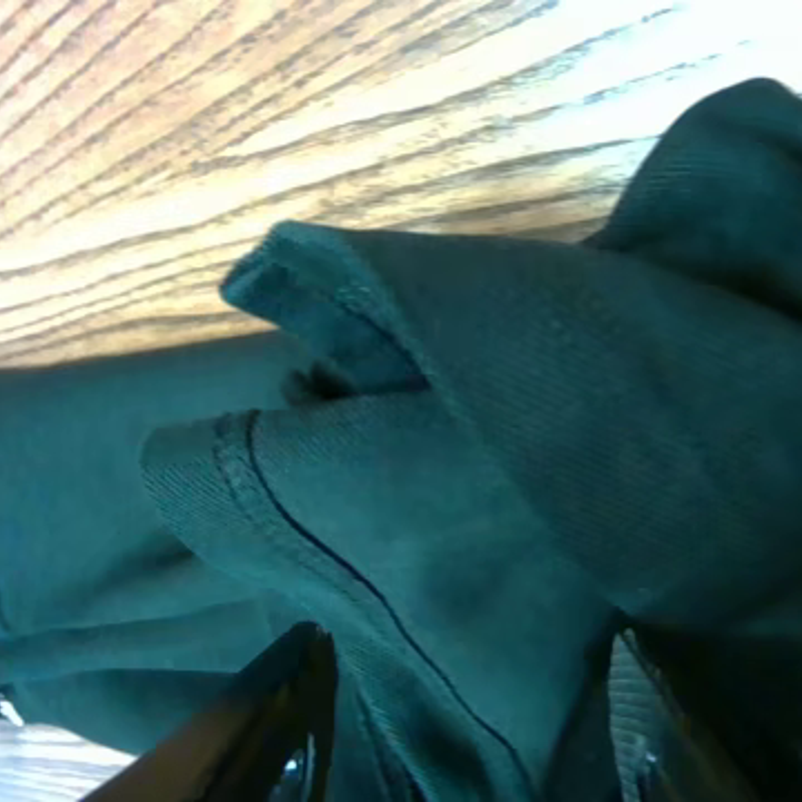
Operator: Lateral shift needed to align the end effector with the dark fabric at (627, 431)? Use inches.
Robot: 0.8 in right.
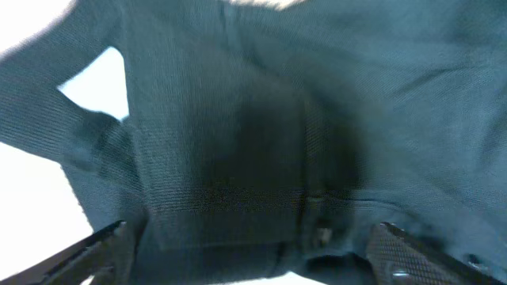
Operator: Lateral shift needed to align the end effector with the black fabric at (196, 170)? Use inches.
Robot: 0.9 in left.
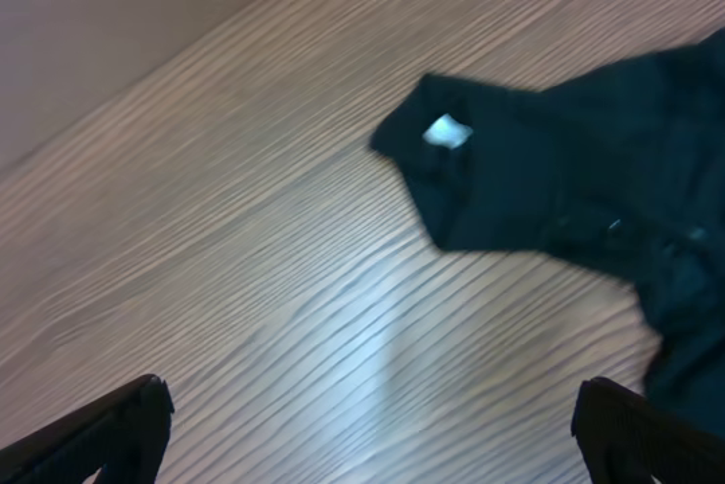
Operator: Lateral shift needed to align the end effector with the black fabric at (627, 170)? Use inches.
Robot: 7.2 in right.
